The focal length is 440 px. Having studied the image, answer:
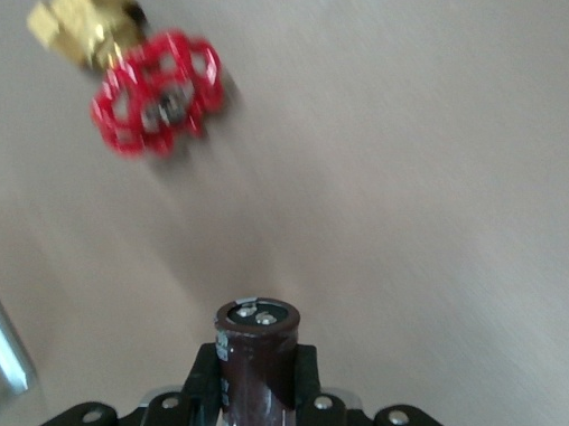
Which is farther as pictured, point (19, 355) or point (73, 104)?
point (19, 355)

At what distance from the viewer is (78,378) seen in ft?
0.72

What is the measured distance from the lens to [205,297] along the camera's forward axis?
201 millimetres

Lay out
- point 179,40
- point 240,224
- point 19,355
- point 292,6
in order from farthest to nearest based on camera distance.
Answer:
point 19,355, point 240,224, point 292,6, point 179,40

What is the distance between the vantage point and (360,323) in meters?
0.19

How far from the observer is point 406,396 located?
0.20 m

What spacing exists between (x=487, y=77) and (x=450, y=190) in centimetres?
4.6

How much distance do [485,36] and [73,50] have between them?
15.8 cm

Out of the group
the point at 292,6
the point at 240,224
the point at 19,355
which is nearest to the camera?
the point at 292,6

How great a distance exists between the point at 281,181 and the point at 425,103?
6.6cm

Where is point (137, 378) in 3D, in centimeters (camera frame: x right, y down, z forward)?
(-7.4, 8.3, 21.4)

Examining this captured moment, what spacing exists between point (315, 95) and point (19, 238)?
0.16 m

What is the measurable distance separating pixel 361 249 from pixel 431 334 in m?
0.05

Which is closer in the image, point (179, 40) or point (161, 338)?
point (179, 40)

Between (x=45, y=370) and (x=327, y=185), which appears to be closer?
(x=327, y=185)

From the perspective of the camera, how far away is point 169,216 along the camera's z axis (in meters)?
0.20

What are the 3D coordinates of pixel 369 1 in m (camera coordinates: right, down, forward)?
(0.033, -0.082, 0.168)

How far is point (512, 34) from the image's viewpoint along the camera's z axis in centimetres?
16.4

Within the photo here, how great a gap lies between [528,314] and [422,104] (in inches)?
3.97

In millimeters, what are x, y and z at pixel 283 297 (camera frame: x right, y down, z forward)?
(0, 39, 196)

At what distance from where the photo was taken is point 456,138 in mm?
174

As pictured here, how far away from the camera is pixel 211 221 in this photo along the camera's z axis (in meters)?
0.19

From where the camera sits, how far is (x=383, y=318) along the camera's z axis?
0.19 meters
